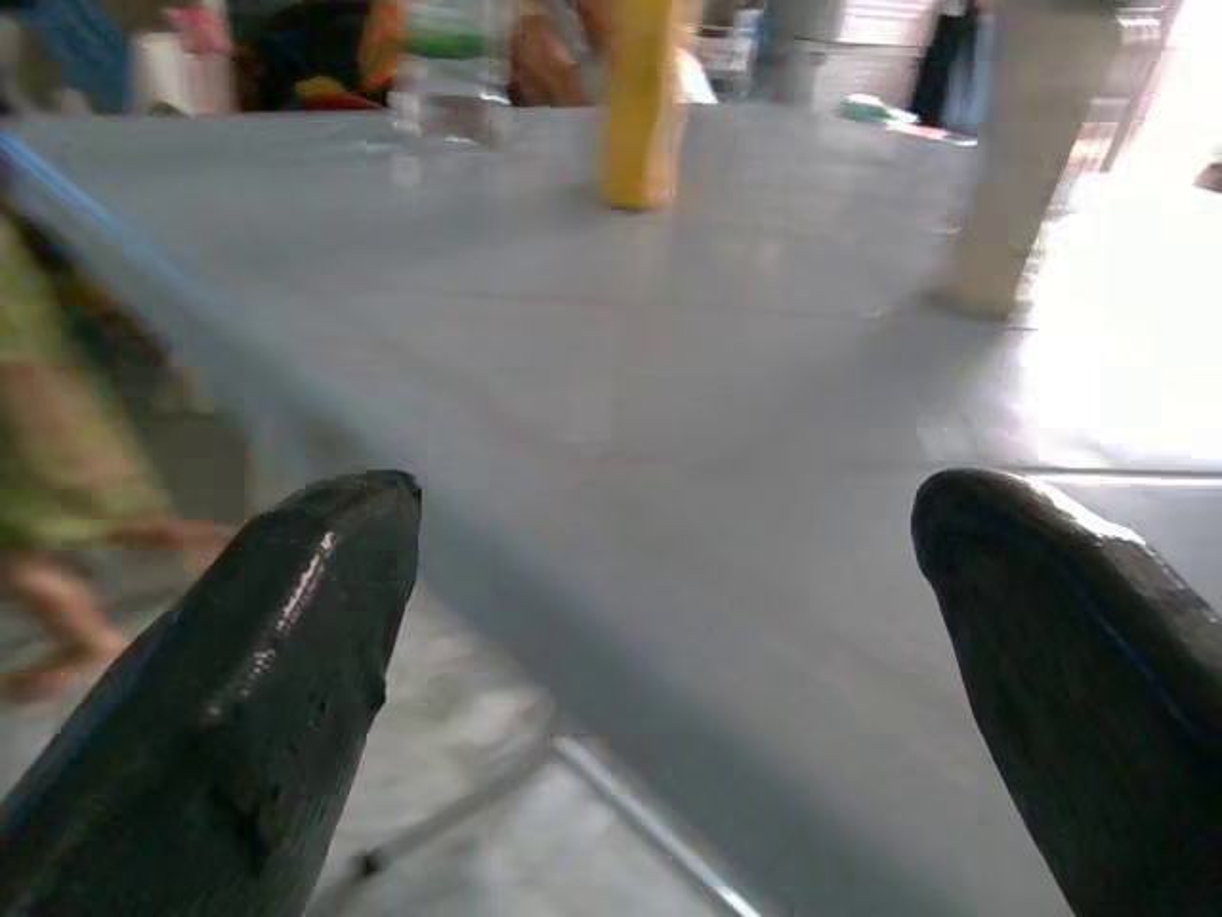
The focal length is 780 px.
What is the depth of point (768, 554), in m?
0.192
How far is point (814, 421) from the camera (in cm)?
25.4
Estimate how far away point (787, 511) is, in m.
0.208
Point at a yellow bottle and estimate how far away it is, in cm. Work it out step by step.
Location: (638, 167)
Edge pixels: (604, 101), (676, 106)
Apparent span = √((676 - 604)² + (106 - 101)²) = 72 px
Real span ≈ 4.0 cm
Distance from the camera = focal length × real span / apparent span = 780 × 4.0 / 72 = 43.3 cm
